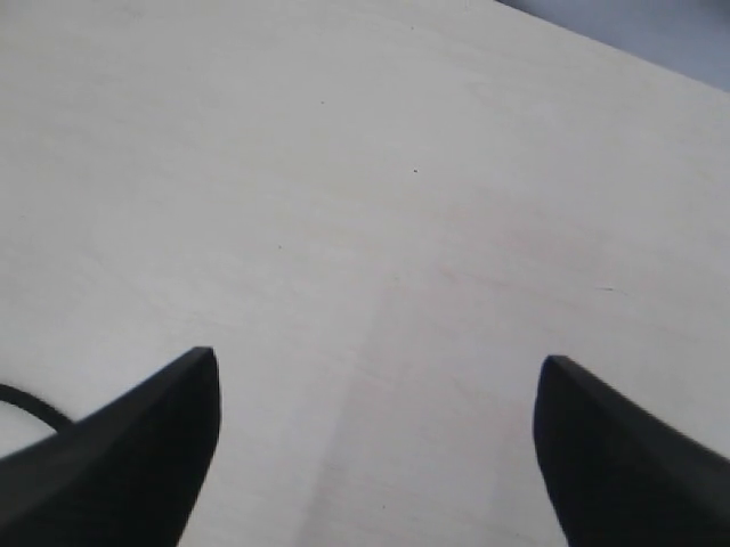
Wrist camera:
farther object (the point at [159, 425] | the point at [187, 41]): The point at [187, 41]
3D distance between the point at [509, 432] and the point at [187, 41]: 10.8 inches
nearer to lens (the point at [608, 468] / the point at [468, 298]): The point at [608, 468]
